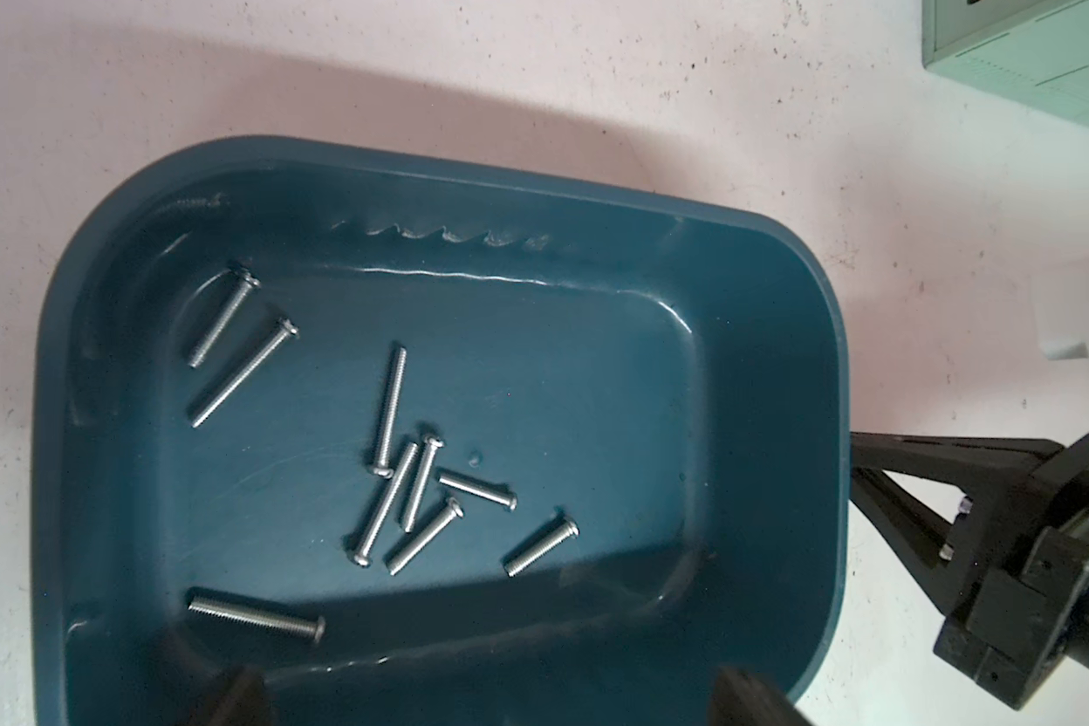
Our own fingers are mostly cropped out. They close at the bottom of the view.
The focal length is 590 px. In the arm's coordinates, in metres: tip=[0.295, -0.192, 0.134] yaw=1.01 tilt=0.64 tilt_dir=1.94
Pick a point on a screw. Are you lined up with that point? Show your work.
Screw: at (287, 330)
Going straight down, the gripper lands at: (343, 537)
Offset right in the picture: about -0.020 m
Offset up in the picture: about 0.067 m
Picture right, in the arm's axes = (cos(yaw), sin(yaw)) = (cos(1.01), sin(1.01)) = (0.532, 0.847)
Picture up, in the arm's axes = (-sin(yaw), cos(yaw)) = (-0.847, 0.532)
Move = offset right * picture right + offset up * picture up = -0.020 * (0.532, 0.847) + 0.067 * (-0.847, 0.532) = (-0.067, 0.019) m
Goal = tip + move = (0.295, -0.192) + (-0.067, 0.019) = (0.228, -0.173) m
Distance to move = sqrt((-0.067)^2 + 0.019^2) = 0.070 m
Lined up (within 0.02 m)? 0.070 >= 0.02, so no
